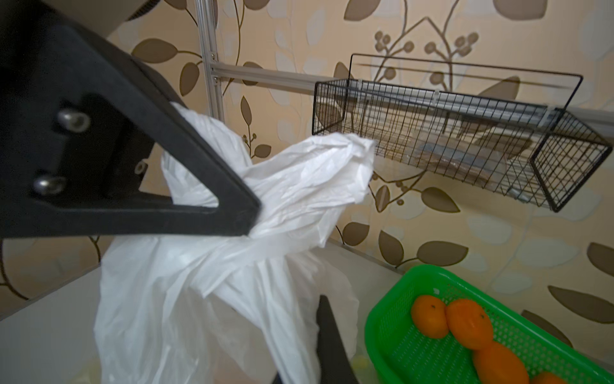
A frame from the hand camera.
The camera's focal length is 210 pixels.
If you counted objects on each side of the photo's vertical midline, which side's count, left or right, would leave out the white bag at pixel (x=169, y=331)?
right
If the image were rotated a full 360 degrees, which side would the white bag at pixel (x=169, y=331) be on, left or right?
left
